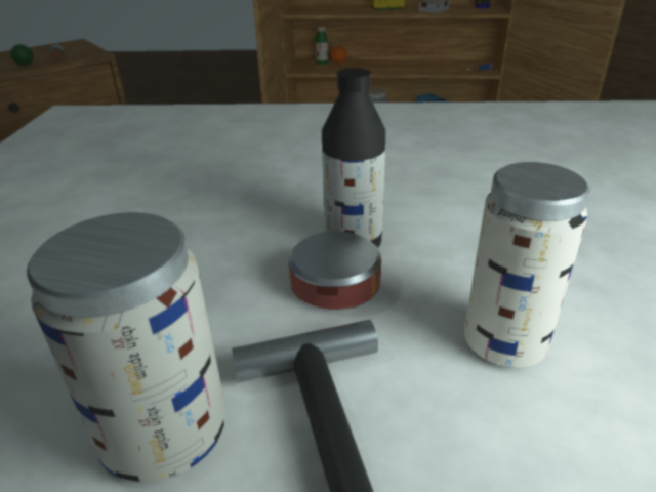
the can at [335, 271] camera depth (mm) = 455
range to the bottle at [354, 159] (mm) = 476
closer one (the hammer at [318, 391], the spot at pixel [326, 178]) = hammer at [318, 391]
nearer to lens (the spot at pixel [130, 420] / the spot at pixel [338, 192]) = spot at pixel [130, 420]
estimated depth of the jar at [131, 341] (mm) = 264
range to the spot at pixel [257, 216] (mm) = 605
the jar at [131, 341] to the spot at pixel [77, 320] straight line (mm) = 28
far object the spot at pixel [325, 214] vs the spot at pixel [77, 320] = spot at pixel [325, 214]
